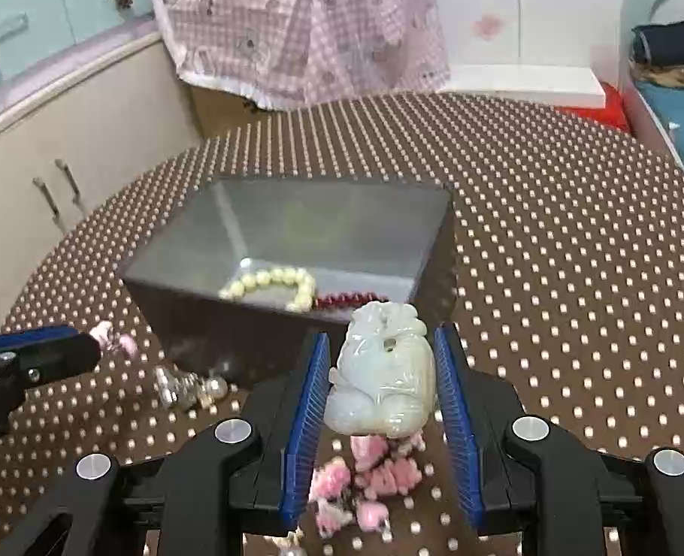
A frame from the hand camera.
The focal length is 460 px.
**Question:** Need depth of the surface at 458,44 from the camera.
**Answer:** 1.499 m

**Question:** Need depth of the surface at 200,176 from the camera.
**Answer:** 0.437 m

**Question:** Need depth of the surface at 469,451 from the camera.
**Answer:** 0.073 m

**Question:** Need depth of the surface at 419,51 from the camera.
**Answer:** 1.286 m

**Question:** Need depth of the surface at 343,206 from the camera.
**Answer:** 0.251 m

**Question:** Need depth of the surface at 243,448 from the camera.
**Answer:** 0.075 m

